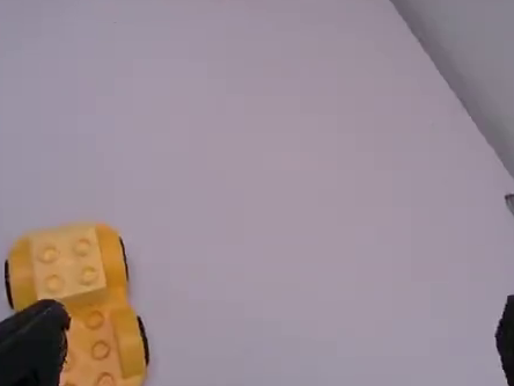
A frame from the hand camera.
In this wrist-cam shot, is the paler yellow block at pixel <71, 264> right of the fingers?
no
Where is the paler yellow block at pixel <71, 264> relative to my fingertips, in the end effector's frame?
left 4.3 inches, down 3.1 inches, forward 4.5 inches
